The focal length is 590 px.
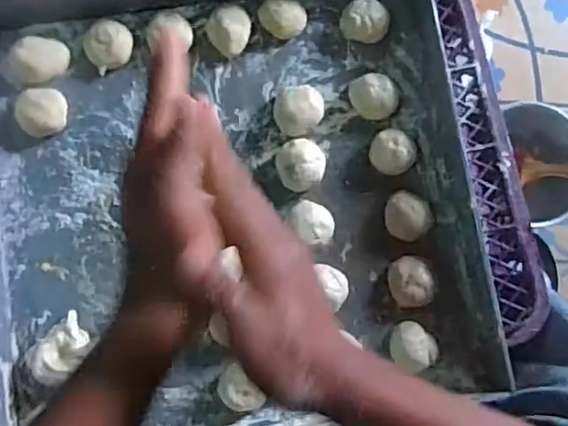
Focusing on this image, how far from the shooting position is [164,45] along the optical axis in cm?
60.6

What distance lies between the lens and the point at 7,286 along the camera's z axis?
571 millimetres

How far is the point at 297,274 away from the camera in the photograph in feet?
1.044

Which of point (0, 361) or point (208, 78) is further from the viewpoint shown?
point (208, 78)

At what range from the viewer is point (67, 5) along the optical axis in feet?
1.956

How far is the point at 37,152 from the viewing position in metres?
0.594

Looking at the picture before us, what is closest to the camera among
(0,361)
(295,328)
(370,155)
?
(295,328)

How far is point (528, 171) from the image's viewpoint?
85.2cm

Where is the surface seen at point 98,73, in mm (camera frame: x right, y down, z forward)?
(-184, -140, 602)

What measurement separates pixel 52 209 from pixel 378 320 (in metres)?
0.337

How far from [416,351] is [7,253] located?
0.400 meters

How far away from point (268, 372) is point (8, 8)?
0.471 m

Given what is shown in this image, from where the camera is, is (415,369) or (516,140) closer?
(415,369)

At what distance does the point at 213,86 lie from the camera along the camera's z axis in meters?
0.611

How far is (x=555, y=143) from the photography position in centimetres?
82.4

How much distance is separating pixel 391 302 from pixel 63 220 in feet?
1.091

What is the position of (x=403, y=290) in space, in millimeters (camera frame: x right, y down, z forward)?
(118, 76, 584)

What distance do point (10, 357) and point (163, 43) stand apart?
13.05 inches

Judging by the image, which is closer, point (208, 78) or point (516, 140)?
point (208, 78)

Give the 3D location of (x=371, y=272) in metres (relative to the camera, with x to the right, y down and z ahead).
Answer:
(0.089, 0.060, 0.596)

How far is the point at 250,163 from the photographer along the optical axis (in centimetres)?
60.9

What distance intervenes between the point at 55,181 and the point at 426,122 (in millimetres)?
378

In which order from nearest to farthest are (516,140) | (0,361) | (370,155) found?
(0,361), (370,155), (516,140)
